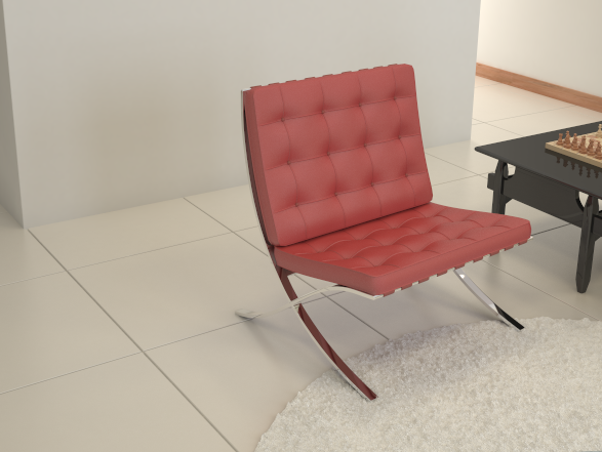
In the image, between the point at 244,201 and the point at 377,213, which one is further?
the point at 244,201

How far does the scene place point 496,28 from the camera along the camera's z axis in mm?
6332

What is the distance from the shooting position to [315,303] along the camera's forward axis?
3.24m

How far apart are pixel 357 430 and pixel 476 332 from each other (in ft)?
2.27

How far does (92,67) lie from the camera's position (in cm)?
377

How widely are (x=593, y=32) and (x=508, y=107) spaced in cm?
72

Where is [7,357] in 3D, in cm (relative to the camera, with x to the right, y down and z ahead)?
(-90, 40, 292)

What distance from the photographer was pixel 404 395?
2.69 metres

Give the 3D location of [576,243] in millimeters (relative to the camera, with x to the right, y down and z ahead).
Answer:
(1156, 75, 3745)

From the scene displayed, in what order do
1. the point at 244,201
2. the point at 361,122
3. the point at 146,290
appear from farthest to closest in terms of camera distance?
the point at 244,201 → the point at 146,290 → the point at 361,122

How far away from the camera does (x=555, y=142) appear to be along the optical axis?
3.58m

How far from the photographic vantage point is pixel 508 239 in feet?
9.32

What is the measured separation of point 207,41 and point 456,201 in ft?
4.42

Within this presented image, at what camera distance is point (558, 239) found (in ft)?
12.4

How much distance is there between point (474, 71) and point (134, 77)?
1981 millimetres

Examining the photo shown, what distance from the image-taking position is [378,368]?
2.84 m

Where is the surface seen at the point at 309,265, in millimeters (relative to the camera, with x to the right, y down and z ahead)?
(26, 119, 2759)

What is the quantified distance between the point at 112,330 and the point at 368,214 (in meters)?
0.93

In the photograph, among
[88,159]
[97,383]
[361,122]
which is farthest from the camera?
[88,159]

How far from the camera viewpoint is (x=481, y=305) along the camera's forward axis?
10.6 feet

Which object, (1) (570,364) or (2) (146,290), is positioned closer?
(1) (570,364)

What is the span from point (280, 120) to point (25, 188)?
1.41 m

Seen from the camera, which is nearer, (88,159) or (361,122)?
(361,122)
